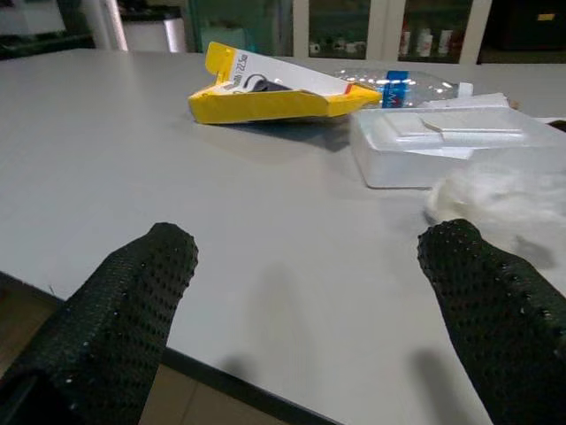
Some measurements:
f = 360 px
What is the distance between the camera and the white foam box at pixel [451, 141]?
10.7in
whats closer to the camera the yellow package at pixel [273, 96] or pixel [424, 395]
Pixel [424, 395]
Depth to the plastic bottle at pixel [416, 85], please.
15.3in
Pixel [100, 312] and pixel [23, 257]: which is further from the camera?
Pixel [23, 257]
